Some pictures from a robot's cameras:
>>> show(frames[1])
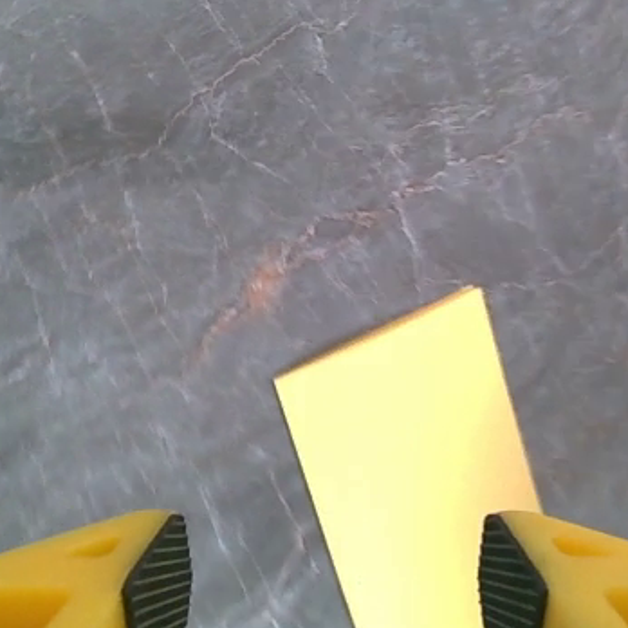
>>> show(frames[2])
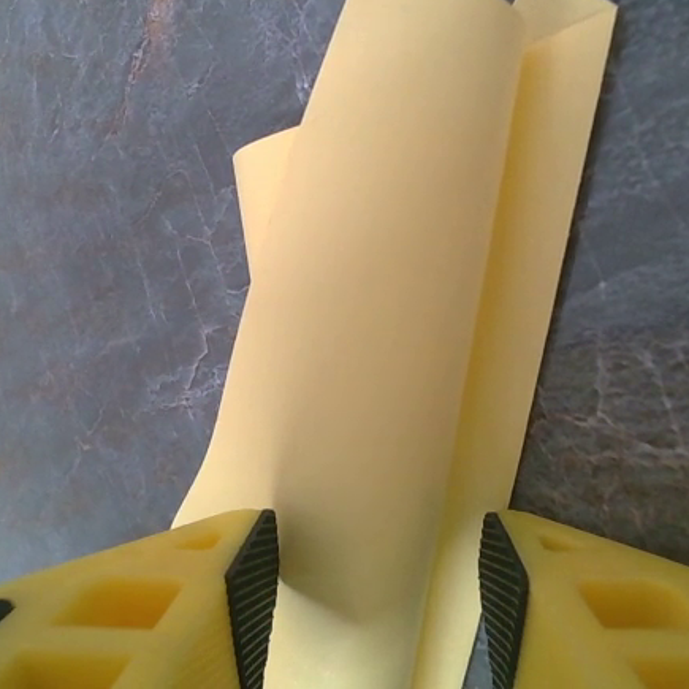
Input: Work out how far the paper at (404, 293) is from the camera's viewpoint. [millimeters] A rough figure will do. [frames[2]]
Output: About 86 mm.
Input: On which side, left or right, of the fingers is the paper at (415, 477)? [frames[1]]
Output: I'd say right.
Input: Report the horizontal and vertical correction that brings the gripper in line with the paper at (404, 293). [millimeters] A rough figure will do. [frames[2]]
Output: I'd say 3 mm to the right and 36 mm up.
